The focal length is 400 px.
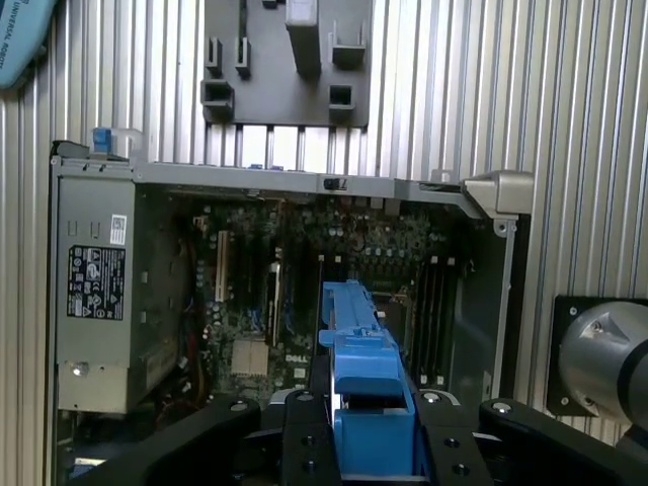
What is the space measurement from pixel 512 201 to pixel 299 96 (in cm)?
29.0

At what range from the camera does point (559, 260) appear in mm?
524

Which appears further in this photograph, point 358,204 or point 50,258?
point 358,204

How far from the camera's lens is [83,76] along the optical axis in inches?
19.81

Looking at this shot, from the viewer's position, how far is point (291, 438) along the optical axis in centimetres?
9.7

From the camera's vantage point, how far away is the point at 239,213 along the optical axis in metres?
0.49

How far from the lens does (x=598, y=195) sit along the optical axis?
1.696 feet

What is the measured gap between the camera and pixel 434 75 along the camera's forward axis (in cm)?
51.1

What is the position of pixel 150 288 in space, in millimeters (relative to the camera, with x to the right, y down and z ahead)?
(-170, 39, 393)

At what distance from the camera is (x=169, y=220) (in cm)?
42.5

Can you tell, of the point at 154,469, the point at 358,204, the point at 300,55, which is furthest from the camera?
the point at 358,204

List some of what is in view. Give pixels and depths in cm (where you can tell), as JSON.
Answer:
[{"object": "blue bracket", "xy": [363, 392], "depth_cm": 11.4}, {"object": "motherboard", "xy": [333, 274]}]

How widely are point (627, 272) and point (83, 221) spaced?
63.9cm

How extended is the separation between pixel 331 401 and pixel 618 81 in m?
0.60

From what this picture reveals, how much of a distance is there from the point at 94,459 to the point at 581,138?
660 millimetres

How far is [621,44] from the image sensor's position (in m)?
0.51

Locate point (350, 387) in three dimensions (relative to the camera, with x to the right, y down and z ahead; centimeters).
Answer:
(0.8, 4.0, 11.5)

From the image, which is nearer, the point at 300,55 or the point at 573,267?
the point at 300,55
